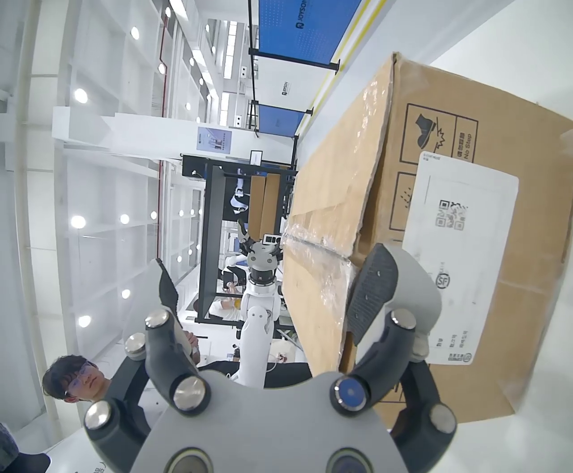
Tell me the distance from the viewpoint to pixel x=171, y=72.
=> 4.370 m
camera to pixel x=400, y=234 longer than camera to pixel x=180, y=147?
=> No
Is the camera more than 6 m away from pixel x=53, y=227?
=> No
Is pixel x=496, y=260 in excess of 0.2 m from the lens?
=> No
Can you tell how far pixel x=514, y=261 is from the camera?
=> 0.134 m
depth of pixel x=510, y=144
=> 0.121 m
How far would I have to move to get from pixel x=400, y=234 to pixel x=180, y=147 in a straight line?
=> 4.751 m
